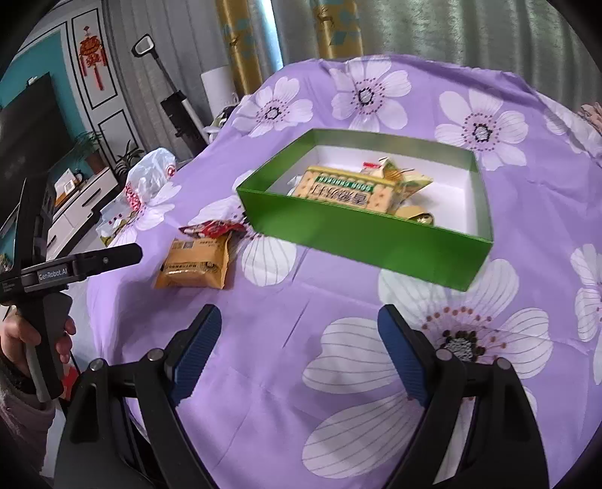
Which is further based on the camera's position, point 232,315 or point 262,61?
point 262,61

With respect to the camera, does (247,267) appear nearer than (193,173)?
Yes

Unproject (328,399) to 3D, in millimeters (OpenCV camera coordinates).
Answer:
(20, 117, 147)

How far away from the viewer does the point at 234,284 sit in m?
0.25

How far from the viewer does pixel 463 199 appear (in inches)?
10.98

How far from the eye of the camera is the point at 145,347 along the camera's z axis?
0.626 ft

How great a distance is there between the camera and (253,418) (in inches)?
5.56

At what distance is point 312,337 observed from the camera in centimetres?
18.9

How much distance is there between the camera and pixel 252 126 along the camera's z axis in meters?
0.60

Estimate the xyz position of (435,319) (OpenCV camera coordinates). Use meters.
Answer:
(0.120, 0.067, 0.175)

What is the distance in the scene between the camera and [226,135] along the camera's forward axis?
56.3cm

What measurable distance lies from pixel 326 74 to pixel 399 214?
518 mm

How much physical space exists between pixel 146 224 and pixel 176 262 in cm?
20.9

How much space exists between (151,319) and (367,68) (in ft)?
2.21

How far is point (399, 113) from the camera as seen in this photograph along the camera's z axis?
0.46m

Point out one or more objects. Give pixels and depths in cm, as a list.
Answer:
- red snack packet (213, 228): 27.0 cm
- green box (361, 243): 21.7 cm
- cracker pack (342, 192): 21.8 cm
- orange snack packet (196, 260): 24.1 cm
- cloth (263, 376): 16.8 cm

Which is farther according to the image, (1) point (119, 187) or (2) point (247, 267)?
(1) point (119, 187)

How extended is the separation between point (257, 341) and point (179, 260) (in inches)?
5.11
